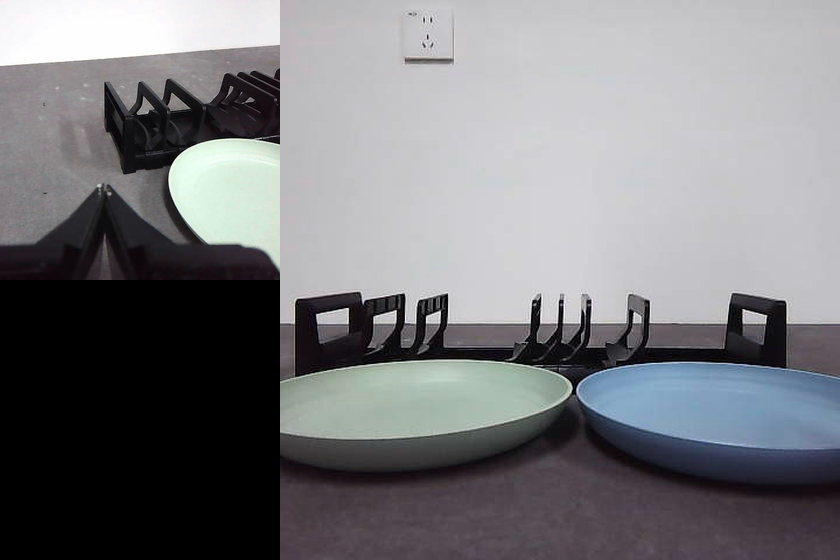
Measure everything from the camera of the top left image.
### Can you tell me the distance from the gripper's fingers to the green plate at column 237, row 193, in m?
0.225 metres away.

